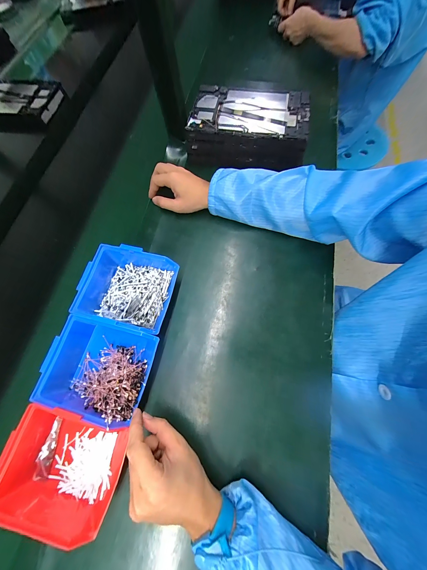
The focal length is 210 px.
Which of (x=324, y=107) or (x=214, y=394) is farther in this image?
(x=324, y=107)

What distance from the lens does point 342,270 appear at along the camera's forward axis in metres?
1.05

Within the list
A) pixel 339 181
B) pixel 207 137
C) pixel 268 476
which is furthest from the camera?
pixel 207 137

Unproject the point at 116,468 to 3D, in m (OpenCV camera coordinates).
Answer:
(-0.132, 0.250, 0.283)

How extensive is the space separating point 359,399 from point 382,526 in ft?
0.47

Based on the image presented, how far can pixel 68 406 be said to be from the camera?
0.914ft

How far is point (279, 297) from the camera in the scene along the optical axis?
37.1 cm

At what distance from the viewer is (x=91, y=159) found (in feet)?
2.24

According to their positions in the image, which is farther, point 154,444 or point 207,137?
point 207,137

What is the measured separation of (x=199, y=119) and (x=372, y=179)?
1.128 ft

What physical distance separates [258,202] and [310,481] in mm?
430

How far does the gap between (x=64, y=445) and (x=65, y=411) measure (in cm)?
8.5

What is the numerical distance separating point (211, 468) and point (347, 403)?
23.7 centimetres

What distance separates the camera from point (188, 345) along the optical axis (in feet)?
1.15

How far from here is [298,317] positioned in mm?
354

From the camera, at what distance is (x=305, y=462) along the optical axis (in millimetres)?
294

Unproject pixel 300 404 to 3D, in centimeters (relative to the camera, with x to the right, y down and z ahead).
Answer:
(13.2, 18.1, 31.5)

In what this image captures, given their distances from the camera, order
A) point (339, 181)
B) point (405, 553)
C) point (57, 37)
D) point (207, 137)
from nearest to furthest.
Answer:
point (405, 553) → point (339, 181) → point (207, 137) → point (57, 37)

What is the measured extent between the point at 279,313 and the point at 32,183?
3.248 feet

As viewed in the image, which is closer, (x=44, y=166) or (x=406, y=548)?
(x=406, y=548)

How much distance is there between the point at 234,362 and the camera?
13.55 inches

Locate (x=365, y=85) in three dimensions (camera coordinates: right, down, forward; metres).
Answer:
(0.431, -0.564, 0.589)

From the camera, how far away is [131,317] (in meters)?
0.35
